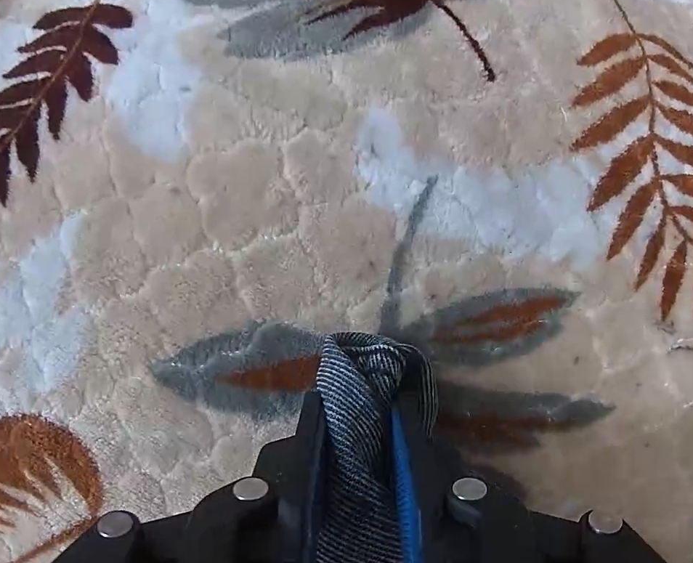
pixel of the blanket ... (273, 171)
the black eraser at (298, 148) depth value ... Can't see any black eraser
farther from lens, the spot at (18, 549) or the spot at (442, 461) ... The spot at (18, 549)
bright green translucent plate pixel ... Not in frame
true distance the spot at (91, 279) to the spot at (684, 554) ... 30 centimetres
